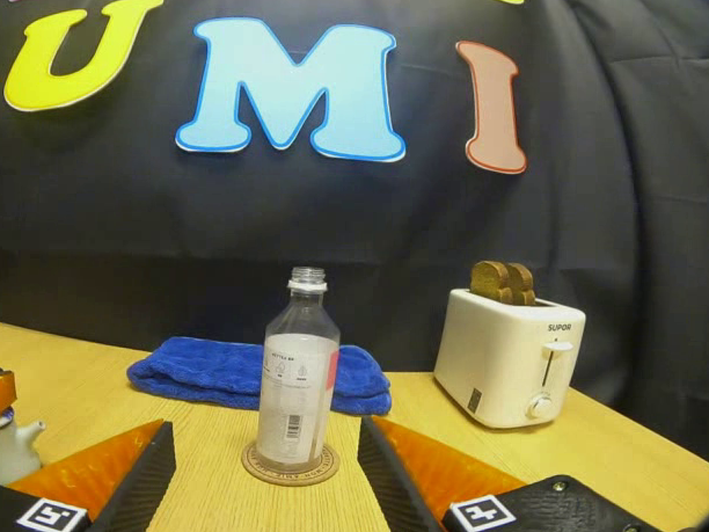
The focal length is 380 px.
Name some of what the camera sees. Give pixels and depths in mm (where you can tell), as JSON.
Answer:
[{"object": "round coaster", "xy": [307, 478], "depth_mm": 248}, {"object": "folded blue towel", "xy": [216, 374], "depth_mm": 381}, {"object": "water bottle", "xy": [298, 369]}, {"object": "white toaster", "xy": [506, 371], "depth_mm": 352}]

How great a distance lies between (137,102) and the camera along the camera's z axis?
1.451ft

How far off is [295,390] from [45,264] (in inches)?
19.61

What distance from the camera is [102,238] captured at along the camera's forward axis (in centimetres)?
44.8

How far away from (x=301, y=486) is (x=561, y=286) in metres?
0.604

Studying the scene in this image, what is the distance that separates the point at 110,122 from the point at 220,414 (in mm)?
508

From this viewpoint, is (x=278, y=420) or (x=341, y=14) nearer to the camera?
(x=278, y=420)

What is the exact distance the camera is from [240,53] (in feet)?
1.565

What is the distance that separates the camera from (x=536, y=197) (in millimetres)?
611

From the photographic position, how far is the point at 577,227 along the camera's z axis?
2.073 ft

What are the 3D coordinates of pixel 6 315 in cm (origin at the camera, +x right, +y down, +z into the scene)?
(-61.3, 10.5, 42.7)

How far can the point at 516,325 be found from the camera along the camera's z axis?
34.9 centimetres

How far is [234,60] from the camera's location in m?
0.475

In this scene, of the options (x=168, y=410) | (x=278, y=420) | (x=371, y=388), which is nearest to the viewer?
(x=278, y=420)

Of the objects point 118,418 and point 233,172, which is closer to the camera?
point 118,418

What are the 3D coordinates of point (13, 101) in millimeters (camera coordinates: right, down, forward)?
(-574, -350, 365)

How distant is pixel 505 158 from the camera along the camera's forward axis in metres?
0.595

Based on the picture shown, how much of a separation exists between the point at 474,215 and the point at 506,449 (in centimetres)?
40.5
